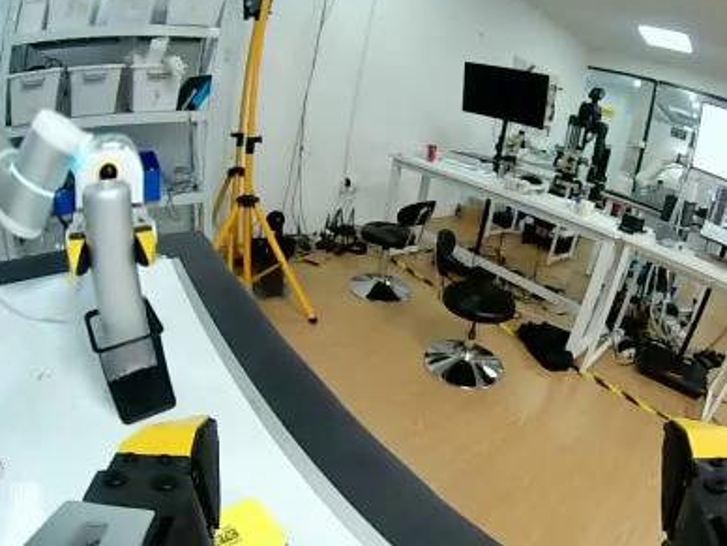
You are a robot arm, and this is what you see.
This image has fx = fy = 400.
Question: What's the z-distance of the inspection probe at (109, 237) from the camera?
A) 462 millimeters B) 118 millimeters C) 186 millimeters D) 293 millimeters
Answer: D

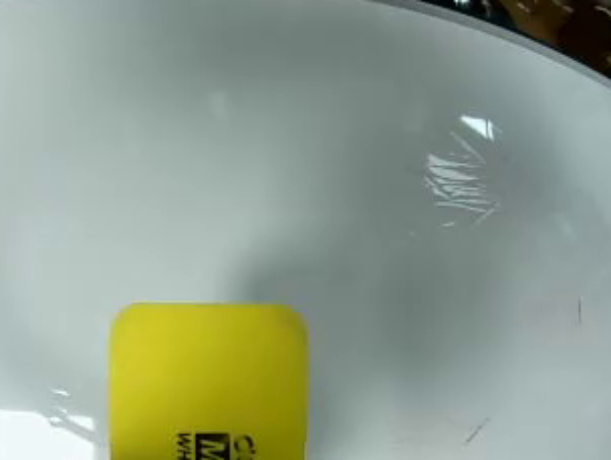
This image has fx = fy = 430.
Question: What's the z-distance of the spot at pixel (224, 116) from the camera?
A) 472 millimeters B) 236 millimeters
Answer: B

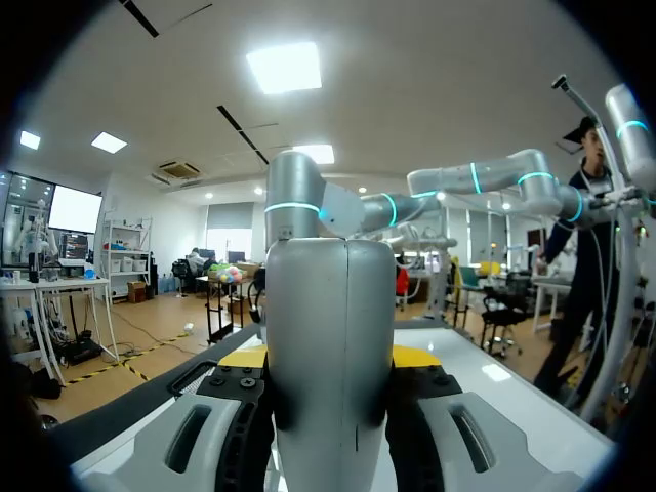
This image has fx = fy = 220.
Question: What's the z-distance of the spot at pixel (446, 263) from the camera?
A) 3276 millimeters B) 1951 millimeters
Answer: B

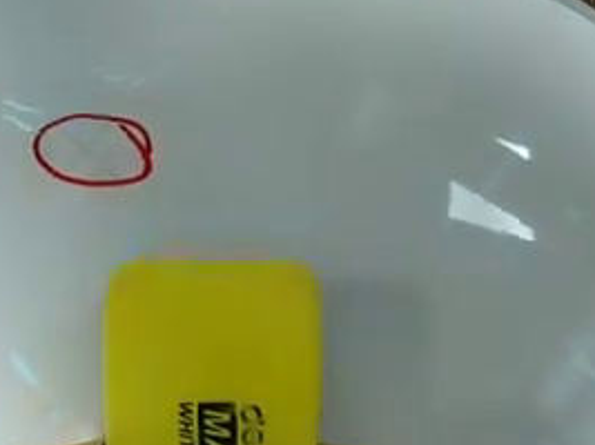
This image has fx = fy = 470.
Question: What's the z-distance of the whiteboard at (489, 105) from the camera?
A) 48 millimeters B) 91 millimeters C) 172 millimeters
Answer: C

